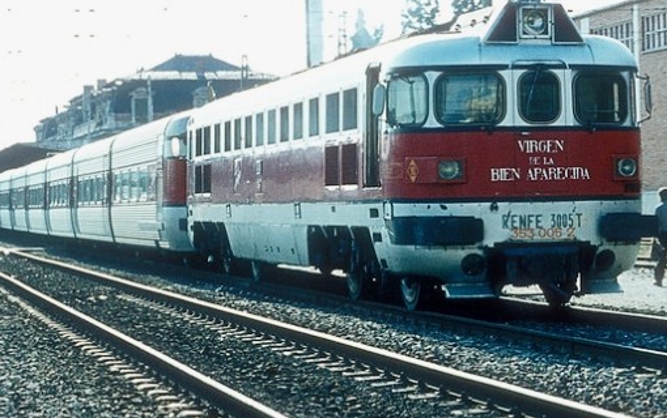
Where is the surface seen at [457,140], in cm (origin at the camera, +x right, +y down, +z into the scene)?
(126, -70, 1400)

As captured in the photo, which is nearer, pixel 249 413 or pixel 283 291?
pixel 249 413

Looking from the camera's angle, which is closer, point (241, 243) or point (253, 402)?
point (253, 402)

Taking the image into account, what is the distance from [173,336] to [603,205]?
15.1ft

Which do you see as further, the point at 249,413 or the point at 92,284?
the point at 92,284

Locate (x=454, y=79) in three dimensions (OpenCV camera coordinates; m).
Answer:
(1.25, -1.34, 14.21)

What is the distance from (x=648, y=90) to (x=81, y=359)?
6562 mm

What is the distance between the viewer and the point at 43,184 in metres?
46.0

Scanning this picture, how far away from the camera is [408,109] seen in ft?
46.6

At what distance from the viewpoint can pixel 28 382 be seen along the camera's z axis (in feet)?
37.3

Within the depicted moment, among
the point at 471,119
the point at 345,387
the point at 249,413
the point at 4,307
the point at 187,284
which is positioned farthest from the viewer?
the point at 187,284

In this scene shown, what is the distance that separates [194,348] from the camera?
13.1 meters

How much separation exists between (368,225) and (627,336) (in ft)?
11.4

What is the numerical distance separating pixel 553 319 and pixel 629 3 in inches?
1232

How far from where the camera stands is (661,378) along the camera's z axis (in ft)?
32.4

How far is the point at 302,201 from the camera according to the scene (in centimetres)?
1776

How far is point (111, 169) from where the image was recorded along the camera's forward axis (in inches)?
1335

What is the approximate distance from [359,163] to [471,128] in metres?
1.84

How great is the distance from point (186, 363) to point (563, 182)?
4.58 m

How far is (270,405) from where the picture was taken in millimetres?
9373

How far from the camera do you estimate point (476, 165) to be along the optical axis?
45.7 feet

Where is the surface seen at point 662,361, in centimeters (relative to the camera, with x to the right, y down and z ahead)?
(245, 113, 1021)

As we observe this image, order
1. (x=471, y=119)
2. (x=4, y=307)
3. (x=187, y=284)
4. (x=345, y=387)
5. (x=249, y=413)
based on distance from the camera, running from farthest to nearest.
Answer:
(x=187, y=284) > (x=4, y=307) > (x=471, y=119) > (x=345, y=387) > (x=249, y=413)
